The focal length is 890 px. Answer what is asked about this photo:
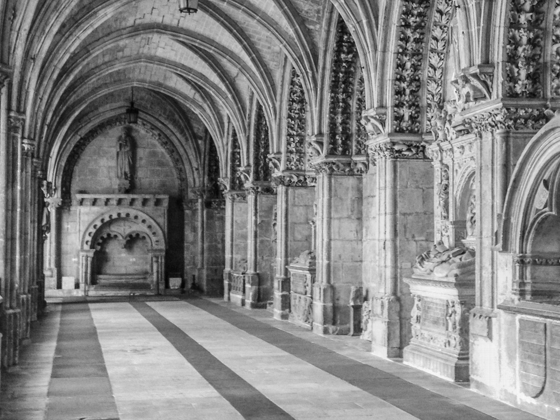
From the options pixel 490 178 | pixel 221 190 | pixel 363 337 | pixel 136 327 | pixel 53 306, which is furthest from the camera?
pixel 221 190

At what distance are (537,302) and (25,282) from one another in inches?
370

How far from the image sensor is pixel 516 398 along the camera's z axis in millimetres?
8346

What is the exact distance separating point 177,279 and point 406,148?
1775cm

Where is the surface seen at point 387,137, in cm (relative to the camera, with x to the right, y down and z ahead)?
(149, -101, 1239)

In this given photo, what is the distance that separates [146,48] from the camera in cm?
2212

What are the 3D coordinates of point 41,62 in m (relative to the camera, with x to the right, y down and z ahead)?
(-4.30, -2.66, 16.18)

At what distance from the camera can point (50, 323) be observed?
17.4 metres

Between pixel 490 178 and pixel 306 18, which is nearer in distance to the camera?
pixel 490 178

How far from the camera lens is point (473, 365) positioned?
936 centimetres

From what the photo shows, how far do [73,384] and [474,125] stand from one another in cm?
506

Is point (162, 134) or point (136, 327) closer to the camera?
point (136, 327)

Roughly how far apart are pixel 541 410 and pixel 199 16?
13183 millimetres

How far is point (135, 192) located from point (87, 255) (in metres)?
2.69

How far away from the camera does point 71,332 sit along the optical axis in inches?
608

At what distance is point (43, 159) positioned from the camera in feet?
74.3

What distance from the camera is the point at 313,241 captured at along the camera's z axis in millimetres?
17835

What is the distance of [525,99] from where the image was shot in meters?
8.95

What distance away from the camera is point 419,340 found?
11081mm

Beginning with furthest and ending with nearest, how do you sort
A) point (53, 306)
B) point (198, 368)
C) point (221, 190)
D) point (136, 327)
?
point (221, 190)
point (53, 306)
point (136, 327)
point (198, 368)

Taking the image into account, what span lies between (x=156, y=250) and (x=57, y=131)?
5.46 metres

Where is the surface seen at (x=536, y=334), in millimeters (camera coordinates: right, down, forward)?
(2306, 1119, 8034)

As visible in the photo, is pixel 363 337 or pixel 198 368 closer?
pixel 198 368
